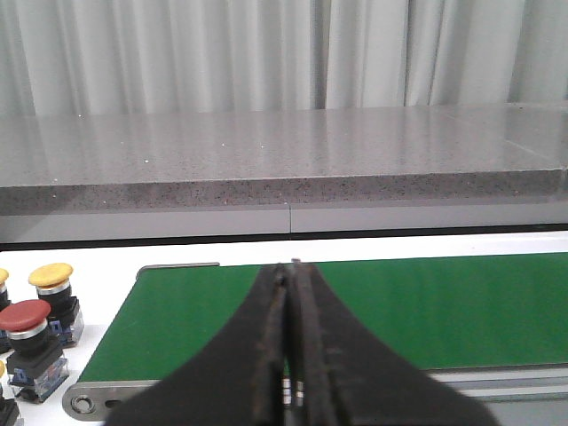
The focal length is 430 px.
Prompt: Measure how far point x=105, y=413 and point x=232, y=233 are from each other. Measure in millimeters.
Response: The distance is about 361 millimeters.

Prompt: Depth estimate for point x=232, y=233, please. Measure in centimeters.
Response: 63.0 centimeters.

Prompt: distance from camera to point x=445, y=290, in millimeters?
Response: Around 369 millimeters.

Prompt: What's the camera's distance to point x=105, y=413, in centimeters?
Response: Maybe 28.1 centimeters.

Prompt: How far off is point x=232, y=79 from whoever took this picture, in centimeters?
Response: Point x=232, y=79 sits about 104.7 centimeters away.

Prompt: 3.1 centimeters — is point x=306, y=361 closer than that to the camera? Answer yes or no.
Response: No.

